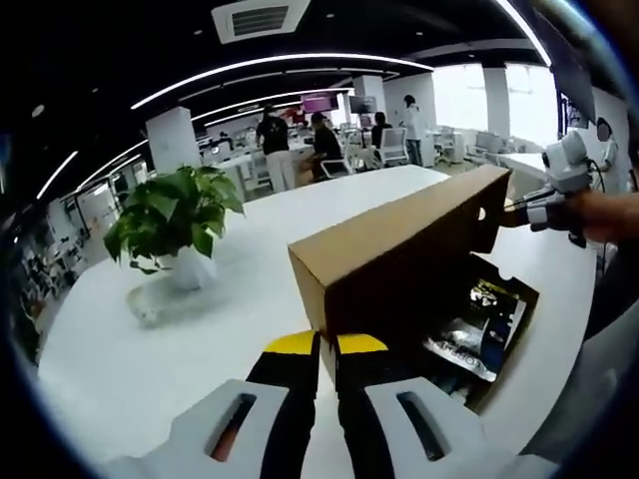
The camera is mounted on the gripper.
distance camera to point (352, 64) (meters): 4.16
measured depth of point (239, 317) (meters): 0.37
measured depth of point (230, 217) (meters): 0.85
point (382, 107)/point (414, 75) closer to camera: point (414, 75)
